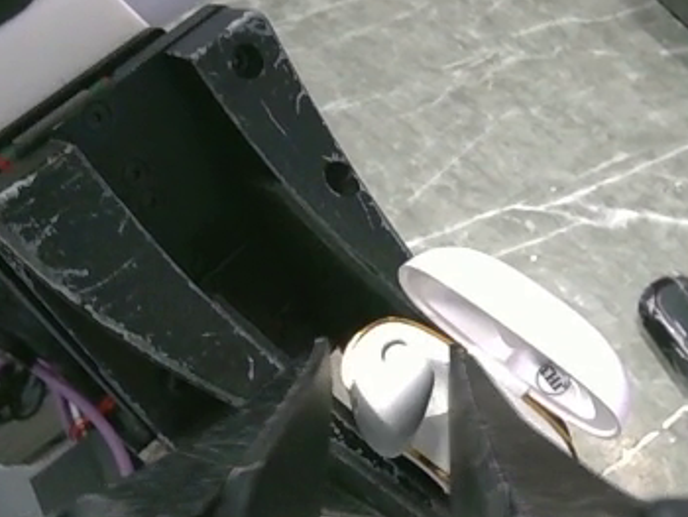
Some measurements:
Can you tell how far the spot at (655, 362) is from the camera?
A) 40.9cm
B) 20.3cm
A)
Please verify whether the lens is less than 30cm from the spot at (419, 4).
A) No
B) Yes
A)
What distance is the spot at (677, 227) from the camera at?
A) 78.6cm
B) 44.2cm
B)
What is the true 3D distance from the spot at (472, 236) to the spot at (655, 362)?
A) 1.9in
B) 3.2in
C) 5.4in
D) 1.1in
C)
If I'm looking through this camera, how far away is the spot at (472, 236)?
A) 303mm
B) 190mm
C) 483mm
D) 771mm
C)
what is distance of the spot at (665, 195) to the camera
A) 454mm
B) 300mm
A)
